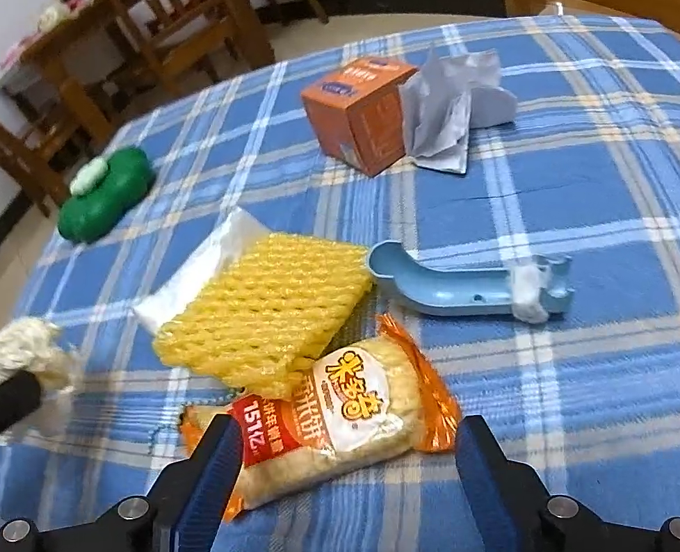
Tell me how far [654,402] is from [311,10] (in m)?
2.443

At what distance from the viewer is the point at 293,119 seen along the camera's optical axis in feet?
0.952

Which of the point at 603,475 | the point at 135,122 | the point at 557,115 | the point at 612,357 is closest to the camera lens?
the point at 603,475

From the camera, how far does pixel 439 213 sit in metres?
0.191

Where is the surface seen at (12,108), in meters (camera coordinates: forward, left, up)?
(1.748, 1.817, 0.980)

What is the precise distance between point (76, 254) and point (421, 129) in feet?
0.899

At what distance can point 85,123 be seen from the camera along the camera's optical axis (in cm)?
114.0

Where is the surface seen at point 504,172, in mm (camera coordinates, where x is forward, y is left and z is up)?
(194, -79, 51)

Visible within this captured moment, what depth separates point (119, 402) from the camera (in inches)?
7.55

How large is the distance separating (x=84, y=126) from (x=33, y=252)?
0.929 meters

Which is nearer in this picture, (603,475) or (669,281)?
(603,475)

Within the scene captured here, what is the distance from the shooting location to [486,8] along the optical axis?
149.5 cm

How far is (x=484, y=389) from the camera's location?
5.39 inches

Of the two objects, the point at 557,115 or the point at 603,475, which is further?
the point at 557,115

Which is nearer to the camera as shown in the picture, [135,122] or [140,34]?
[135,122]

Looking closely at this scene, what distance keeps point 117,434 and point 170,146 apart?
255 mm

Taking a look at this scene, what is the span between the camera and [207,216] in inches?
10.01

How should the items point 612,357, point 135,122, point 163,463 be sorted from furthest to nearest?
point 135,122, point 163,463, point 612,357

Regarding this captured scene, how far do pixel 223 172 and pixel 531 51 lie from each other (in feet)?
0.768

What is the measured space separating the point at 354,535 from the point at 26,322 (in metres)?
0.168

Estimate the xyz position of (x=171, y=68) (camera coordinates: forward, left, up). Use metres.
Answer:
(1.167, 0.528, 0.659)

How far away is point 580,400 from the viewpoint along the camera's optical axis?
0.400 feet

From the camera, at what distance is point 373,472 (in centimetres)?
13.3
